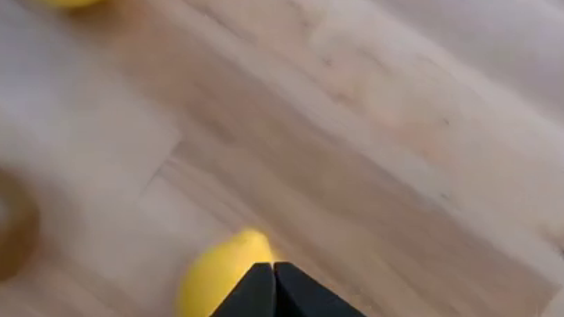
1. Assess: does a 7cm forward motion of the gripper take the fingertips past the yellow fruit near <216, 272>?
1: No
2: Yes
2
2. Which horizontal direction in the frame should the gripper slide to line up with the yellow fruit near <216, 272>?
1: left
2: right
1
